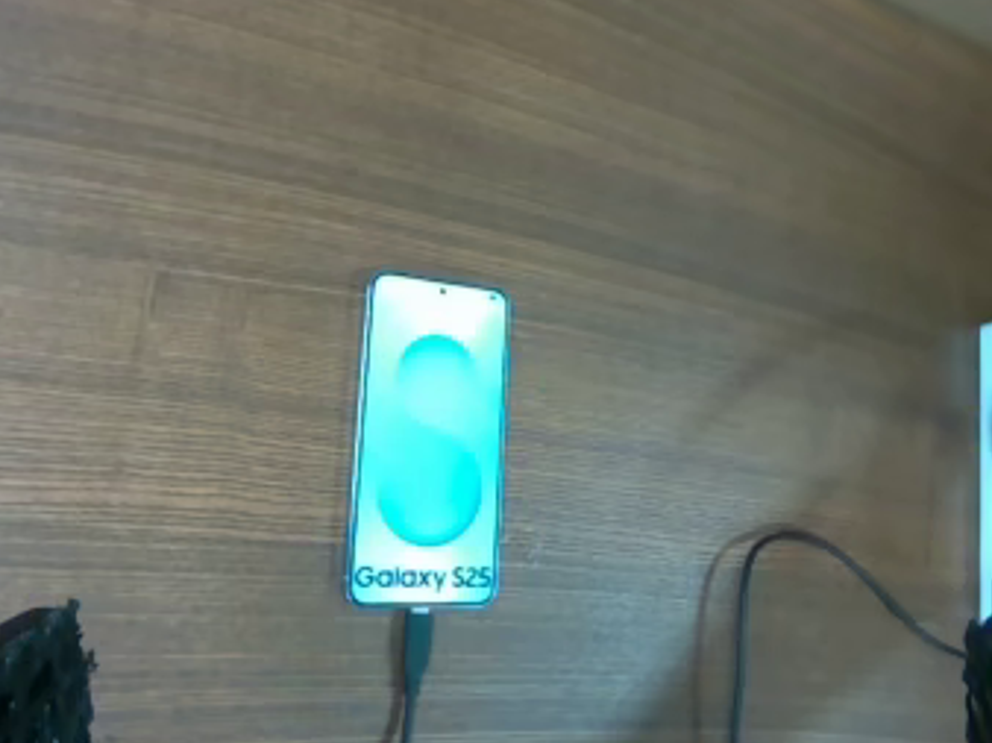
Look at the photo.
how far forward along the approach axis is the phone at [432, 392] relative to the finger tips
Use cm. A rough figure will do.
30

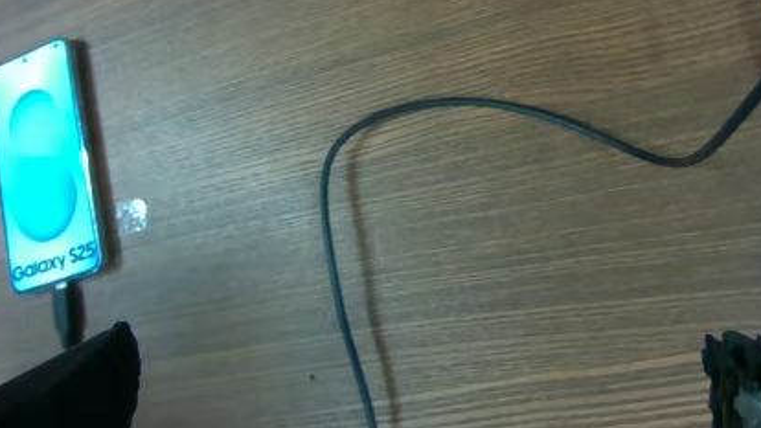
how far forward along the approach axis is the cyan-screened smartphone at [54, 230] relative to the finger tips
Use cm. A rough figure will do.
22

